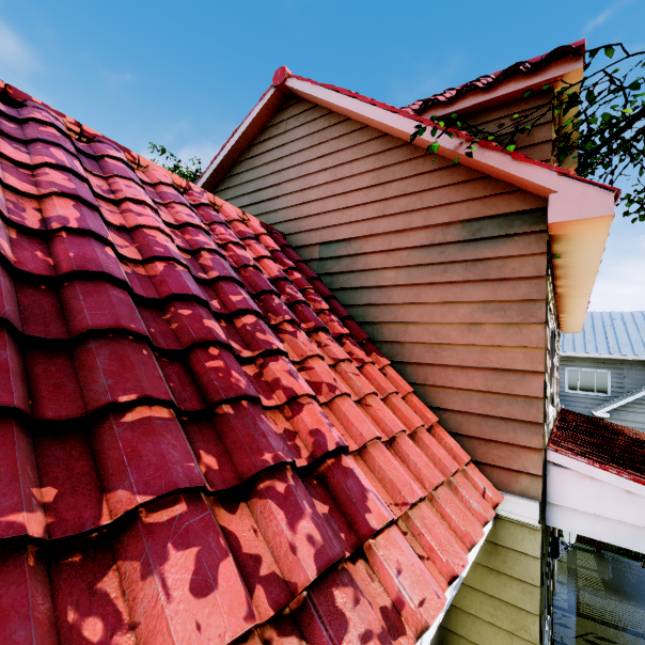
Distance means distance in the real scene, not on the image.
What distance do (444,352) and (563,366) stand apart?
65.6 feet

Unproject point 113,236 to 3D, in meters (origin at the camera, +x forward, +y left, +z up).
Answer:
(2.40, 1.47, 0.60)

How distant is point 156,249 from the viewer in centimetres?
248

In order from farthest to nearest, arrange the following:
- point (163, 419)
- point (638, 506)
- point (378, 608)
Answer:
point (638, 506)
point (378, 608)
point (163, 419)

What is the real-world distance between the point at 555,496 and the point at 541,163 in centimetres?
328

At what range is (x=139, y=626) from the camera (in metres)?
0.95

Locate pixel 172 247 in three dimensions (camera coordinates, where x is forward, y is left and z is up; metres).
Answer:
(2.69, 1.18, 0.59)

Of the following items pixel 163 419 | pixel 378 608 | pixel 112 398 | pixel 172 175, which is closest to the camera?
pixel 112 398

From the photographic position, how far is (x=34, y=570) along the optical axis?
890mm

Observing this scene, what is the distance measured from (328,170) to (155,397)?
16.3 feet

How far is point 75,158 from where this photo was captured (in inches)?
109

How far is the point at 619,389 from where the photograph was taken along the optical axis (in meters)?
18.1

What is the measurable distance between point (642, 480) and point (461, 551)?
6.77 ft

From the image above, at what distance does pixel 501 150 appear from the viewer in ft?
12.3

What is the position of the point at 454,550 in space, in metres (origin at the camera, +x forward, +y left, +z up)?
(2.10, -0.81, -1.41)

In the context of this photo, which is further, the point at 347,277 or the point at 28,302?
the point at 347,277

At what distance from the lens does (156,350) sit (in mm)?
1845

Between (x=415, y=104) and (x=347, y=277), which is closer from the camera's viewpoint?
(x=347, y=277)

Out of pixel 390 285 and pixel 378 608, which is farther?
pixel 390 285

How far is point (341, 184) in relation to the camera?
5309 millimetres

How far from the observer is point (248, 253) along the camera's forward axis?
402cm

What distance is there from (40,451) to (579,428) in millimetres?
6949

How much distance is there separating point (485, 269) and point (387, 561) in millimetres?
3232
